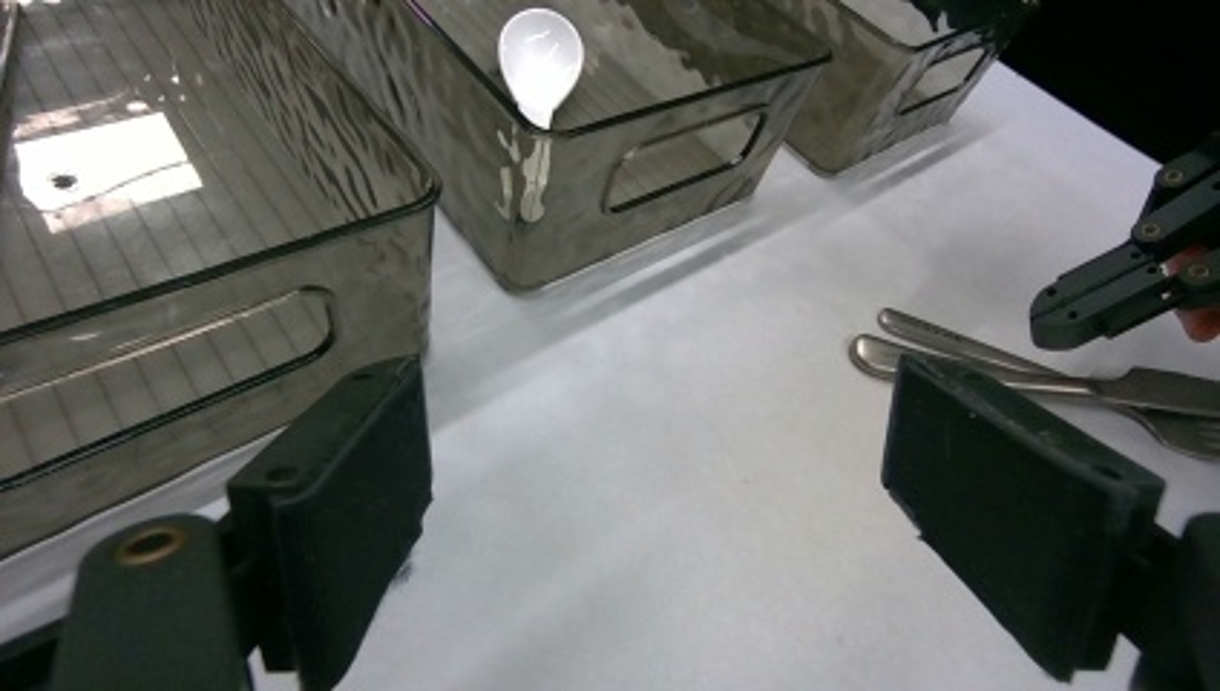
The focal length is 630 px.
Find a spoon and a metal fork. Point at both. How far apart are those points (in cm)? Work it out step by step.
Spoon: pixel (539, 38), depth ≈ 31.4 cm
Metal fork: pixel (1186, 433), depth ≈ 28.0 cm
Difference in the image plane ≈ 35.4 cm
Depth difference = 31.4 − 28.0 = 3.4 cm
Total distance = √(difference in the image plane² + depth difference²) = √(35.4² + 3.4²) = 35.6 cm
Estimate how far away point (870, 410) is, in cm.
25.2
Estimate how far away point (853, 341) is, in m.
0.271
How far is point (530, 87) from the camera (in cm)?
30.1
